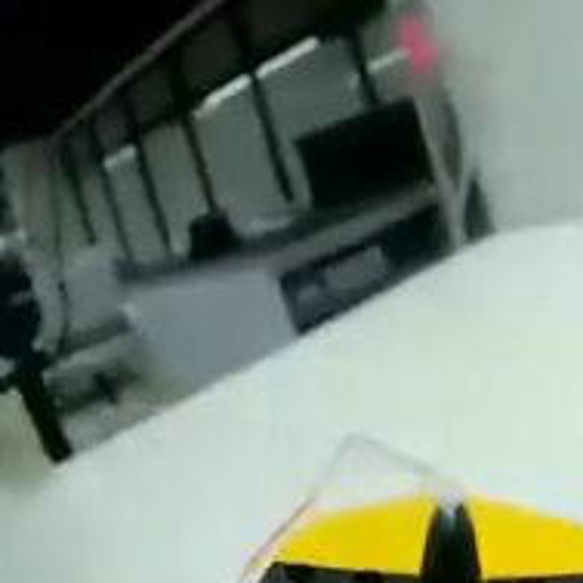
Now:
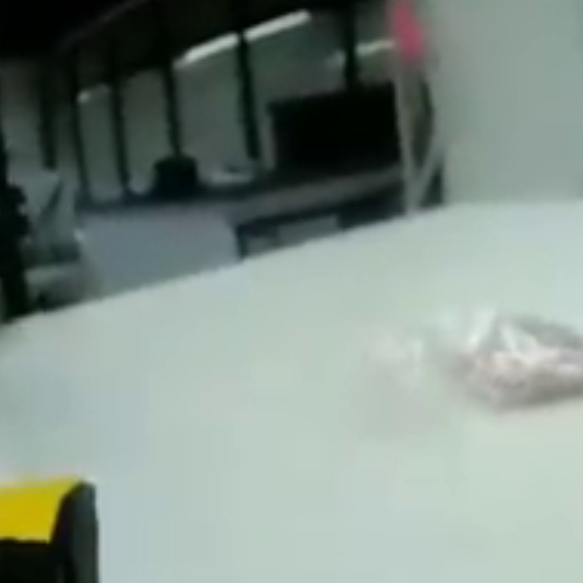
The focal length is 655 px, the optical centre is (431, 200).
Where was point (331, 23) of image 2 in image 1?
[339, 45]
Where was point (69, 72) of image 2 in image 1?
[91, 140]
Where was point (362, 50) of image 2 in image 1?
[375, 67]
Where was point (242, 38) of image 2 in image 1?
[253, 77]
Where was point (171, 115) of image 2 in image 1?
[199, 167]
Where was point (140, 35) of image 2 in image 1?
[155, 88]
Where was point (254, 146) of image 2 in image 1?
[286, 186]
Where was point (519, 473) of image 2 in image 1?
out of view
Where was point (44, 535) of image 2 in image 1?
on the gripper
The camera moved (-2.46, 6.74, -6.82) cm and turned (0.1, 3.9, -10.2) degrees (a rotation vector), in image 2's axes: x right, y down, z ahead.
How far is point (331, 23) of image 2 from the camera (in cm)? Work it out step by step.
In image 1: (339, 45)
Lens distortion: too large to triangulate
Estimated depth ~ 387.3 cm
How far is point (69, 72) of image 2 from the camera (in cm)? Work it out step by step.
In image 1: (91, 140)
Lens distortion: too large to triangulate
Estimated depth ~ 483.4 cm
